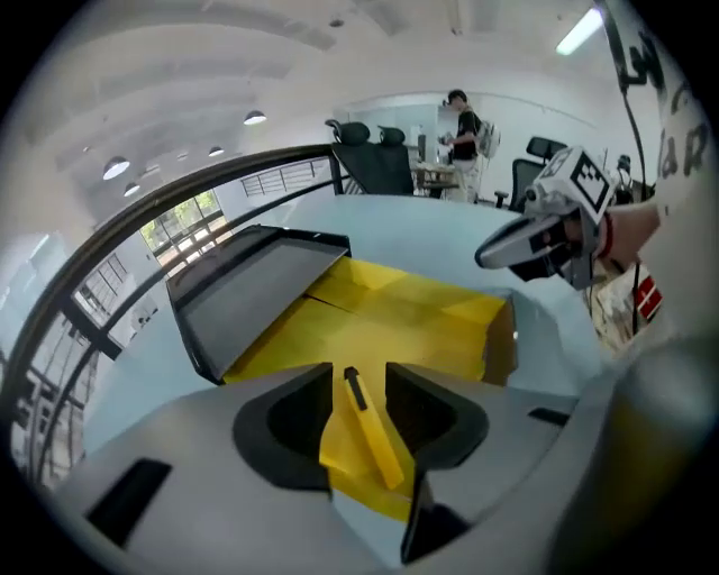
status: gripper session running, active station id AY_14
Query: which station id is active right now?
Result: AY_14
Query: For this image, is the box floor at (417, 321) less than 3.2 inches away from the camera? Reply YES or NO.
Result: NO
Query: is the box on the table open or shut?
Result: it's open
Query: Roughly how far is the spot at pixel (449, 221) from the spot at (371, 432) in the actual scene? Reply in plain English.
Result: Roughly 19.0 inches in a straight line.
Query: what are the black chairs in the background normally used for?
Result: sitting on
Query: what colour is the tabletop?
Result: the tabletop is a pale blue.
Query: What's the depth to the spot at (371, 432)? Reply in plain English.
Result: About 4.1 inches from the camera.
